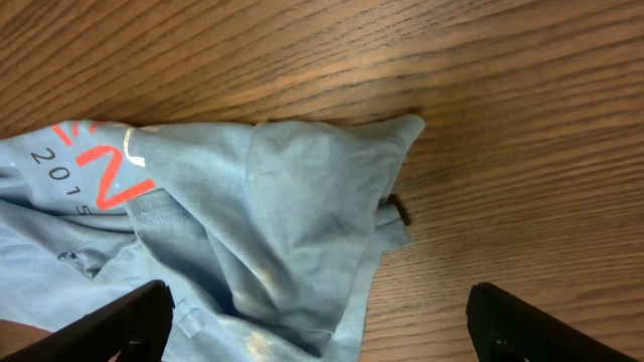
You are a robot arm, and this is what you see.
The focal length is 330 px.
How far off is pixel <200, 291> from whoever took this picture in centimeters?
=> 19.0
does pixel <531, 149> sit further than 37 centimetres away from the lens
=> no
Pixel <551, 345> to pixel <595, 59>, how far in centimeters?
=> 15.4
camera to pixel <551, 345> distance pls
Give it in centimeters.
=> 6.2
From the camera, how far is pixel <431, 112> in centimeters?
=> 17.7
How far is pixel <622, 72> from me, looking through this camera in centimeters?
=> 15.3
